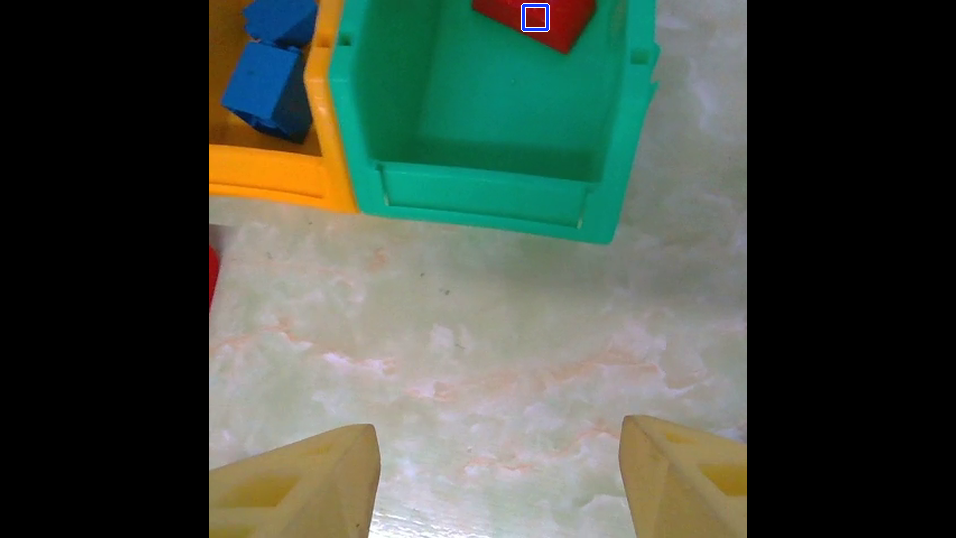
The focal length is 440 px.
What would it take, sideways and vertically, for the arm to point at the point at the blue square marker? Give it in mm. right by 22 millimetres, then up by 97 millimetres
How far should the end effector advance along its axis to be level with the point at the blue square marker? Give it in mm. approximately 191 millimetres
